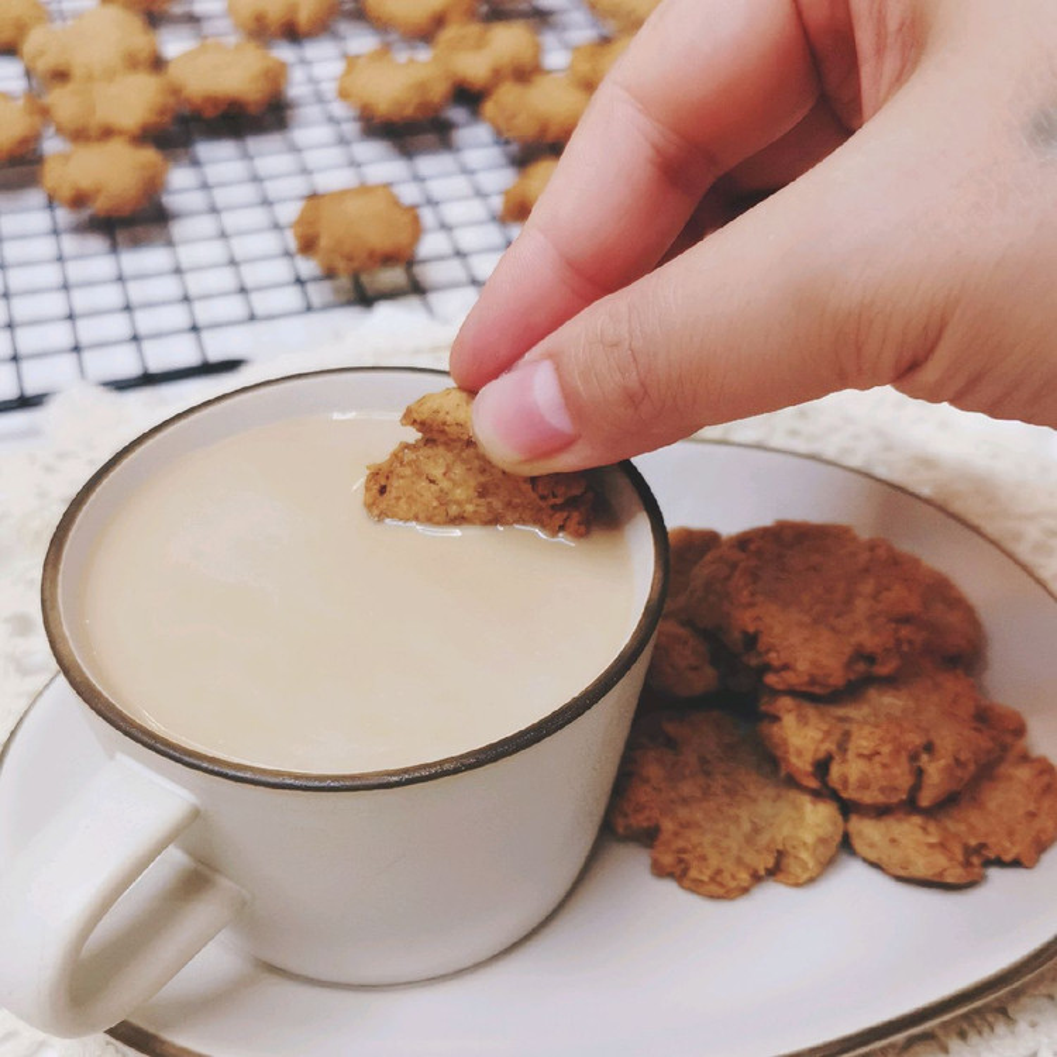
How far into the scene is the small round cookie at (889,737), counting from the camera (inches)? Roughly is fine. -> around 11 inches
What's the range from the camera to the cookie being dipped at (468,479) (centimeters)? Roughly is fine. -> around 27 centimeters
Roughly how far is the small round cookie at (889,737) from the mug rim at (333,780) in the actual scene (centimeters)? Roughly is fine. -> around 9 centimeters
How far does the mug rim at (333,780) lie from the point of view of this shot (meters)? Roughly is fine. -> around 0.23 meters
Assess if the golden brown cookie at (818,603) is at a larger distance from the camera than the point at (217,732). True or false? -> true
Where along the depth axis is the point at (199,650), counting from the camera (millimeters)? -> around 255 millimeters
